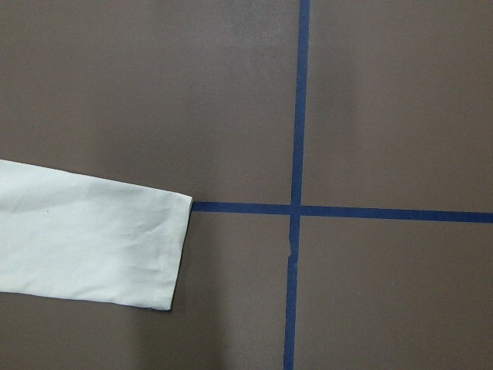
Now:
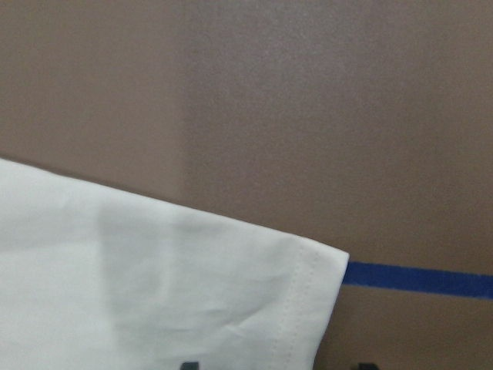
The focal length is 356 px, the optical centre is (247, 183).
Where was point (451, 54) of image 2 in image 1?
[232, 111]
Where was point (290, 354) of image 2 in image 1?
[173, 241]
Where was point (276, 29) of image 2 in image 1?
[158, 105]
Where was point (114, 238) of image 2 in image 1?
[96, 198]
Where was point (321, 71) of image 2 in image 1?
[178, 122]
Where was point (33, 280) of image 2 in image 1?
[64, 218]
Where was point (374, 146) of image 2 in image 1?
[203, 152]
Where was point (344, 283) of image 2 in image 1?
[194, 210]
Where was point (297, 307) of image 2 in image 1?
[174, 221]
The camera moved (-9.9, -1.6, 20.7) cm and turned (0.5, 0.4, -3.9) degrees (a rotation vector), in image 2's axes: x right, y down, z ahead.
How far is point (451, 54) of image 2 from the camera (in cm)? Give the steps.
In image 1: (232, 111)
Lens distortion: small
With the camera's turn undone = (232, 111) rotated by (-0.5, -0.4, 3.9) degrees = (234, 113)
Parallax in x = 234 - 451 = -217 px
Pixels from centre = 234 - 247 = -13 px
Depth = (focal length * move right - pixels from centre * move ahead) / parallax = (356 * (-9.9) - (-13) * 20.7) / (-217) = (-3524.4 - (-269.1)) / (-217) = -3255.3 / (-217) = 15.0 cm
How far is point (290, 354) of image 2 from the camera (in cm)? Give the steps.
In image 1: (173, 241)
Lens distortion: small
With the camera's turn undone = (173, 241) rotated by (-0.5, -0.4, 3.9) degrees = (166, 239)
Parallax in x = 166 - 290 = -124 px
Pixels from centre = 166 - 247 = -81 px
Depth = (focal length * move right - pixels from centre * move ahead) / parallax = (356 * (-9.9) - (-81) * 20.7) / (-124) = (-3524.4 - (-1676.7)) / (-124) = -1847.7 / (-124) = 14.9 cm
